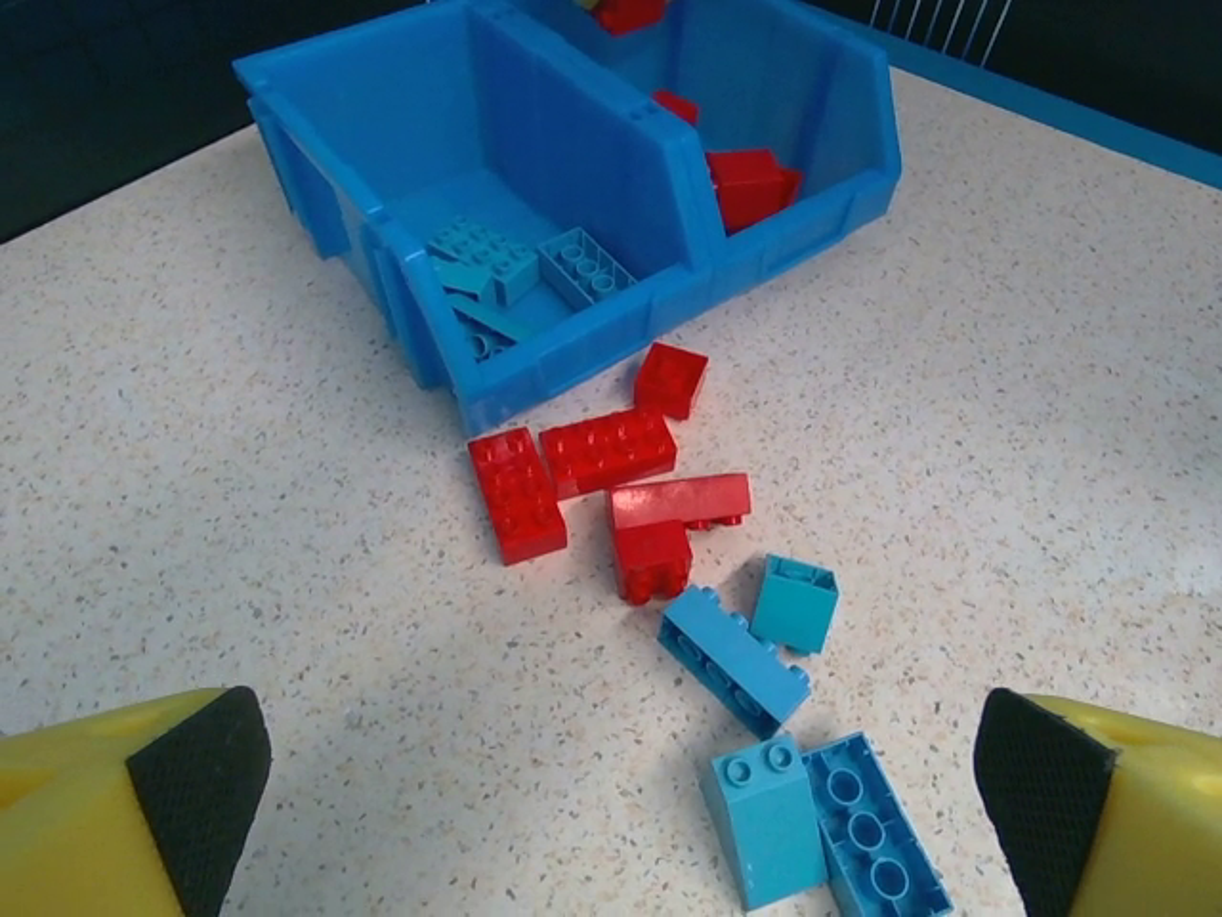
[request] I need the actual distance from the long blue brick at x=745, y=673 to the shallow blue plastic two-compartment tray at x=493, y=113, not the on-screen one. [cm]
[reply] 38.9
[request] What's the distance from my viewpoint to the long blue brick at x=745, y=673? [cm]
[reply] 29.1
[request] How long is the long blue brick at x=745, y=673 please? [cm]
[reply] 6.2
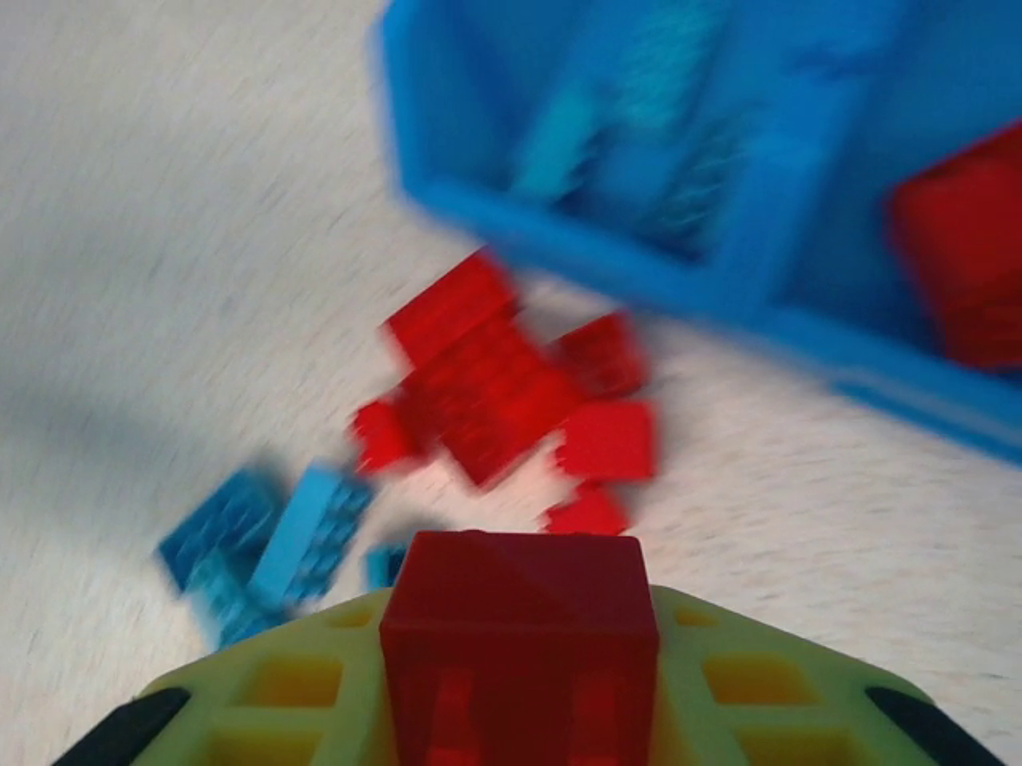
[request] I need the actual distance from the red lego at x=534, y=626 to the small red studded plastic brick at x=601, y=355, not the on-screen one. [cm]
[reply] 20.6
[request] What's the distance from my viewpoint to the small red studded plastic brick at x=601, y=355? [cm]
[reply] 26.8
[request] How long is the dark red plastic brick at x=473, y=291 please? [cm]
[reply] 6.1
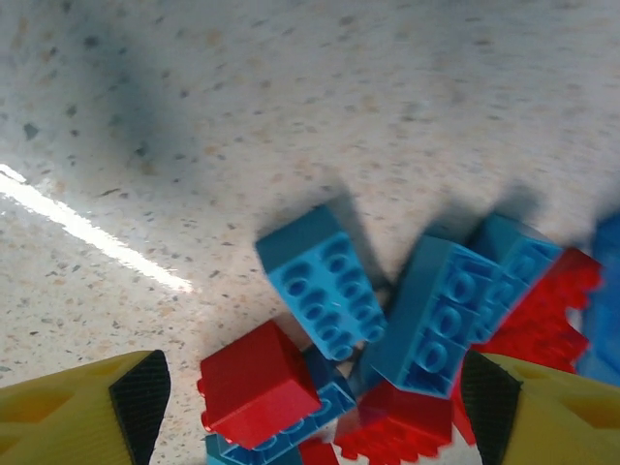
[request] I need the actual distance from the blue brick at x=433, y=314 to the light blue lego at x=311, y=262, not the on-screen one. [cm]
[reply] 6.4
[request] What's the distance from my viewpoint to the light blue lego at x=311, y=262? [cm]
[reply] 13.2
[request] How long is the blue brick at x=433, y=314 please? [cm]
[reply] 6.4
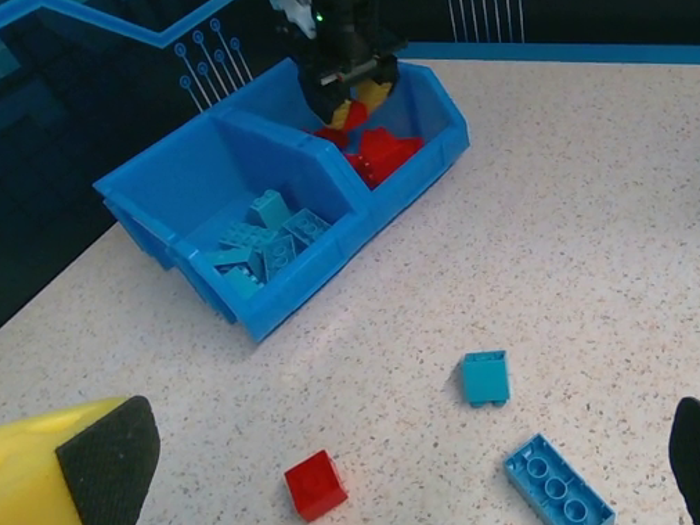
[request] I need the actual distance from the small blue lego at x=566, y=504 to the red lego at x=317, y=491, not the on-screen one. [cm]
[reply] 15.8
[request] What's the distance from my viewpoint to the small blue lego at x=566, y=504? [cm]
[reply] 31.5
